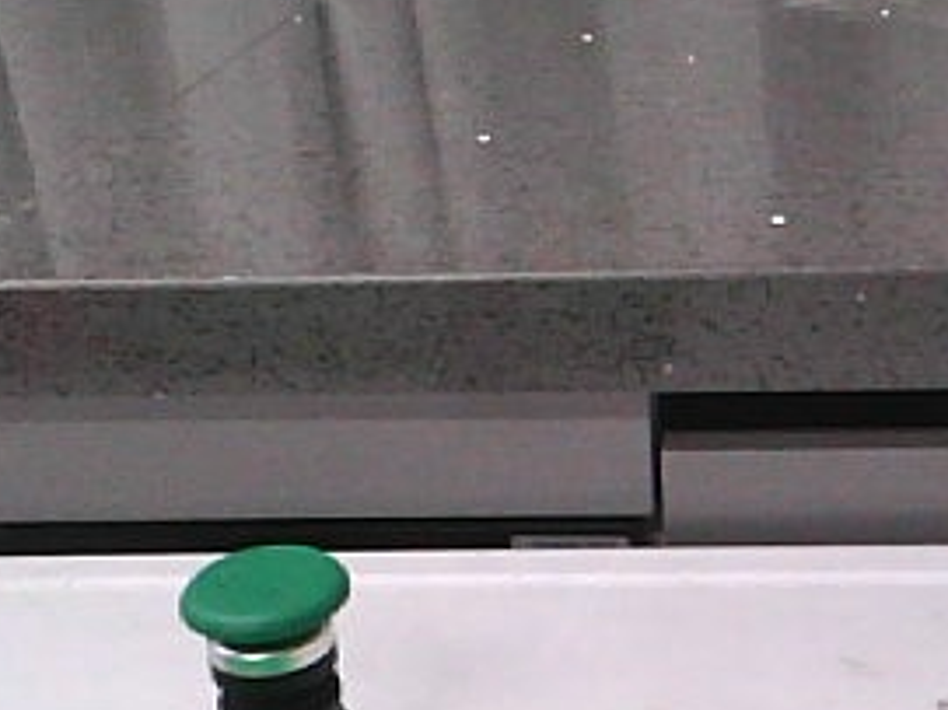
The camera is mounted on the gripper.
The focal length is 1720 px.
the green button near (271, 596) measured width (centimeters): 4
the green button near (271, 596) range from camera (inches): 15
